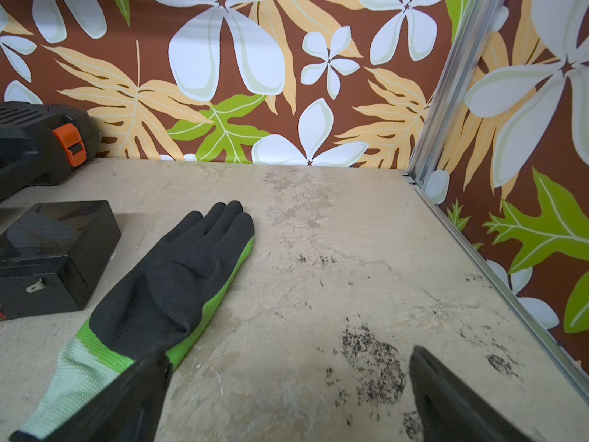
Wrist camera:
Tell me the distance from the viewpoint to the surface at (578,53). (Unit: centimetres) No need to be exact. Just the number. 28
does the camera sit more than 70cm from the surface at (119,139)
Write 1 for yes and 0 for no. 0
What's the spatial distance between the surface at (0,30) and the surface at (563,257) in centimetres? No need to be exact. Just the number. 79
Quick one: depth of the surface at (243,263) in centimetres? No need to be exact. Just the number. 27
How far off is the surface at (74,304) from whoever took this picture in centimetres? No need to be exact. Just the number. 20
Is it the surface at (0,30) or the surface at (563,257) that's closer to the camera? surface at (563,257)
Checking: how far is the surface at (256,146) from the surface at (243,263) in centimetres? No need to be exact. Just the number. 28
